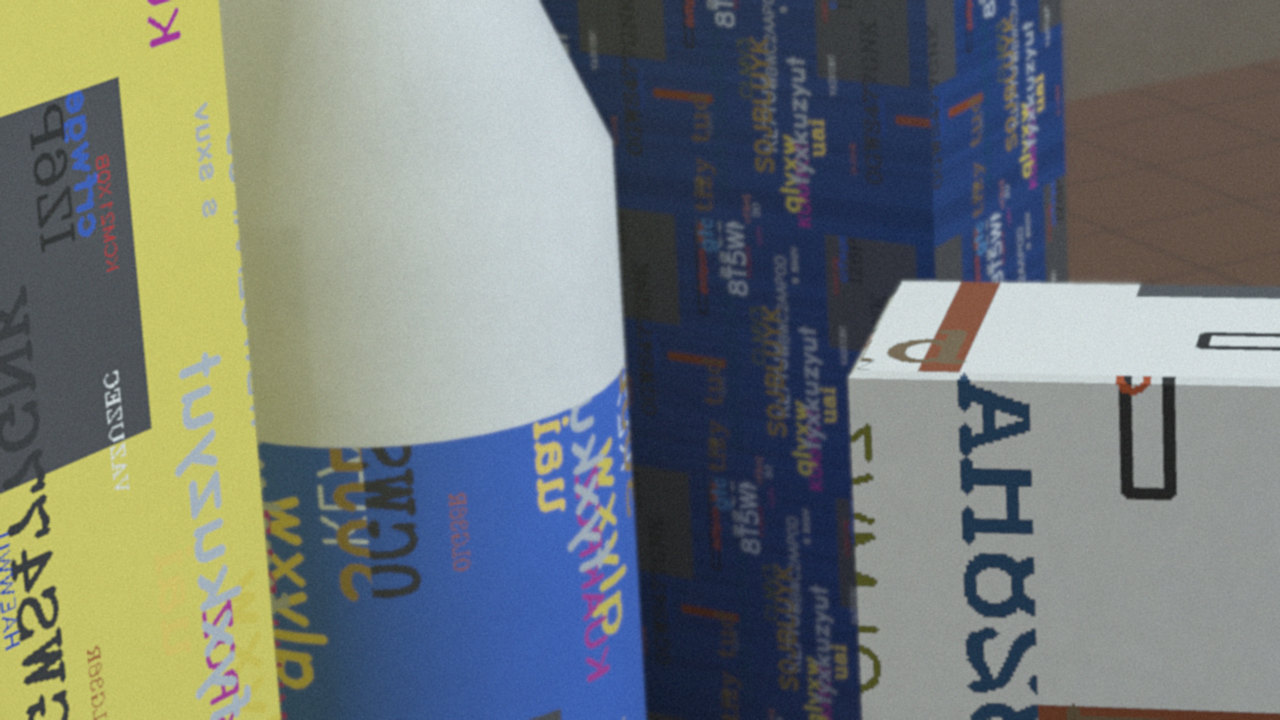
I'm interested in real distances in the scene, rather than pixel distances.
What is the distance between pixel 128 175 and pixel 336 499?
5.53 inches

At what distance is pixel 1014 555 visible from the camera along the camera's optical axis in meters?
0.58

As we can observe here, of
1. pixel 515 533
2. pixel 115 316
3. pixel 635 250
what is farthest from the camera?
pixel 635 250

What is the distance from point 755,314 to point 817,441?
0.03 meters

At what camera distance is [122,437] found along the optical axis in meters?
0.56

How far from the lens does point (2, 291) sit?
0.54 meters

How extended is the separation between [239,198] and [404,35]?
0.118 feet

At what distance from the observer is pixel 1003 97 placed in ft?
2.59

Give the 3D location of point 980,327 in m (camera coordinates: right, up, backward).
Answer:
(0.046, 0.004, -0.587)

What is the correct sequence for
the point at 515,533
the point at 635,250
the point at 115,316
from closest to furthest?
the point at 115,316 → the point at 515,533 → the point at 635,250

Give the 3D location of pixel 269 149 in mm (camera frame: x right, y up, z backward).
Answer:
(-57, 33, -678)

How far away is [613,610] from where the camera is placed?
2.351ft

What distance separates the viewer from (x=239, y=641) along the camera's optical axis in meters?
0.59

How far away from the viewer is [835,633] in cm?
81.0

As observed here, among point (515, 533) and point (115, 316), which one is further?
point (515, 533)

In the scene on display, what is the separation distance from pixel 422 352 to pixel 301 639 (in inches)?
2.08

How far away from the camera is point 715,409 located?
810mm

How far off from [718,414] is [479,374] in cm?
13.1

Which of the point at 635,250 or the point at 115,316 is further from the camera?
the point at 635,250

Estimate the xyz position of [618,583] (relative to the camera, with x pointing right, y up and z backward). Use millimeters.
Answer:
(-4, -37, -718)

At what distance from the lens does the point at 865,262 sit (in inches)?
30.80

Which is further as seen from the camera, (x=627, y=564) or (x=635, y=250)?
(x=635, y=250)

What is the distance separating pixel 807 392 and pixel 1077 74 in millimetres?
2675
